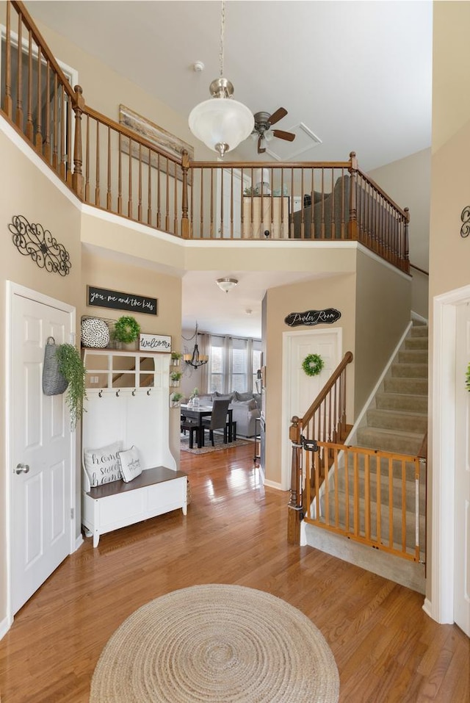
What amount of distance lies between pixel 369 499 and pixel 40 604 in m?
2.59

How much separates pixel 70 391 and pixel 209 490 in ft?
8.91

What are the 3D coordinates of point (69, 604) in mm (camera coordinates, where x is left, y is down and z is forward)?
(1149, 1758, 2488)

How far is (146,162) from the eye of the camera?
16.8 ft

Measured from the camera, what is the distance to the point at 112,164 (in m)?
4.88

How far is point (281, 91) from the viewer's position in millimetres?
4941

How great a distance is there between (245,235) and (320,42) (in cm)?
228

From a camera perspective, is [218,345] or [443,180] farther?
[218,345]

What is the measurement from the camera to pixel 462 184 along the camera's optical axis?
2.20m

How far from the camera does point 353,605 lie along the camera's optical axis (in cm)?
251

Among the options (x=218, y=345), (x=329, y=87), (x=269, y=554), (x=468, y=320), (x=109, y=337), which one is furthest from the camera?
(x=218, y=345)

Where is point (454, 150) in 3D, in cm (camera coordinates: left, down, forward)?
(-139, -128, 228)

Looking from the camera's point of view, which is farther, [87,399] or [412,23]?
[412,23]

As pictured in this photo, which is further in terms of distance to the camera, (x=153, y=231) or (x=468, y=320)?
(x=153, y=231)

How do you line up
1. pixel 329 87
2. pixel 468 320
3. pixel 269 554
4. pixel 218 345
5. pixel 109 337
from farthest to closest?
pixel 218 345 > pixel 329 87 > pixel 109 337 > pixel 269 554 > pixel 468 320

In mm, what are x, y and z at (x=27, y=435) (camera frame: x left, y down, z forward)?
(1431, 582, 2473)

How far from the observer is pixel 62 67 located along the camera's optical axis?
13.9 ft

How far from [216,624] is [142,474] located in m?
1.89

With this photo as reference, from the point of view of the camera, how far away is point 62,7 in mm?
3848

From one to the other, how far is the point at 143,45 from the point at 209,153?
2.06 metres

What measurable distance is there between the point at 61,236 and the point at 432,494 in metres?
3.38

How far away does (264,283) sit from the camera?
4.86 m

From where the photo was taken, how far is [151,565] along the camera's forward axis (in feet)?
9.84
